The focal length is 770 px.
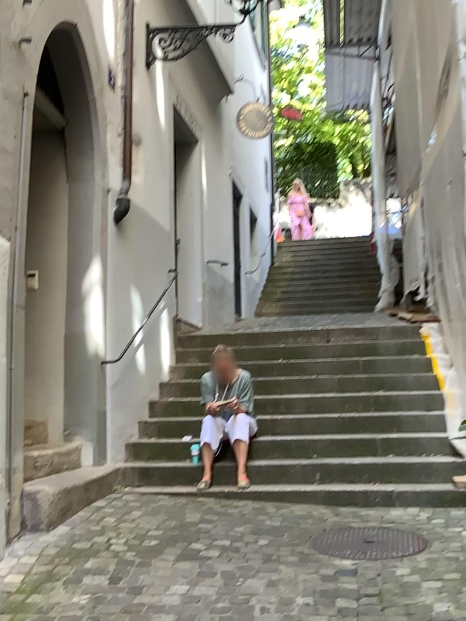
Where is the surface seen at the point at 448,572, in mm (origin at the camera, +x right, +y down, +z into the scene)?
(1060, 1288, 3721)

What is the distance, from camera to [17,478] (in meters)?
4.54

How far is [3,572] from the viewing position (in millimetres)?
3990

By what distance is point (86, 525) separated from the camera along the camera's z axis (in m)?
4.70

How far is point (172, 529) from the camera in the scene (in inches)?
182

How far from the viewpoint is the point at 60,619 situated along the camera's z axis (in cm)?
338

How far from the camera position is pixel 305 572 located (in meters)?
3.87

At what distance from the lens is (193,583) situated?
148 inches

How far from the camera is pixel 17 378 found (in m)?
4.59

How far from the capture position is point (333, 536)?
4.48 meters
